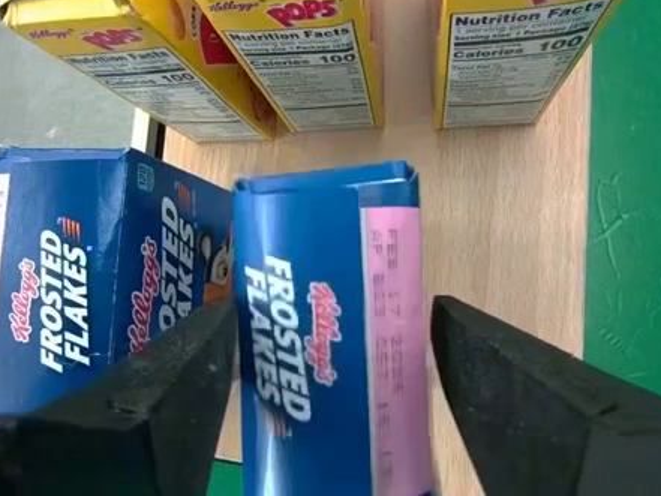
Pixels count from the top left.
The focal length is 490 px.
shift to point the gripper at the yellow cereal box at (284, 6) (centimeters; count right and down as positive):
(-1.2, -6.7)
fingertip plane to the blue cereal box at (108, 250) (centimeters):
0.8
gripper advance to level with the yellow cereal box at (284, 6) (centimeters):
3.5
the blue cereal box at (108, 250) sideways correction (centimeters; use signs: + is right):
-5.3
